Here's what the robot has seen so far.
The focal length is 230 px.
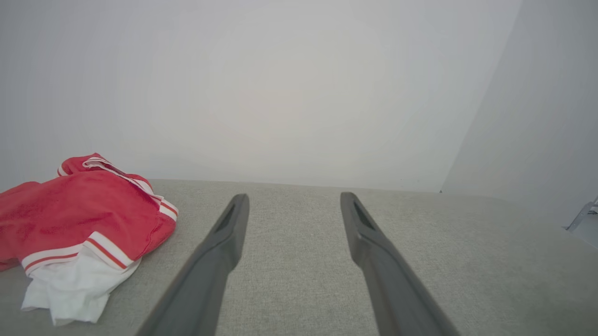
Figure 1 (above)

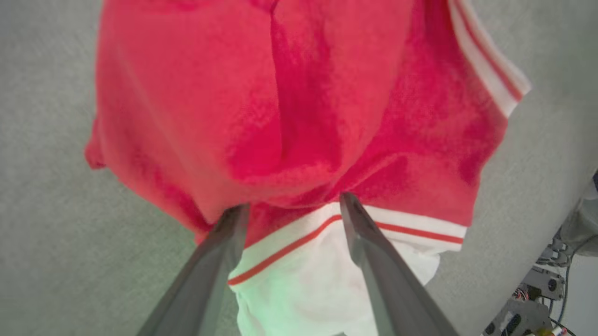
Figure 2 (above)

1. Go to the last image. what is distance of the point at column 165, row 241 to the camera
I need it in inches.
4.8
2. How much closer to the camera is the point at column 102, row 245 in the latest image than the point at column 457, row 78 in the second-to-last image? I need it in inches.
19.7
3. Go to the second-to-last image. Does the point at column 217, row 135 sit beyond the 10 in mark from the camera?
Yes
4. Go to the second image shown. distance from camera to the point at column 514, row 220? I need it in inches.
6.3
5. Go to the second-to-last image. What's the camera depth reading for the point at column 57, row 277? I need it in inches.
7.6
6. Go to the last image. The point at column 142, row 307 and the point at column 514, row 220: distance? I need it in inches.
9.7
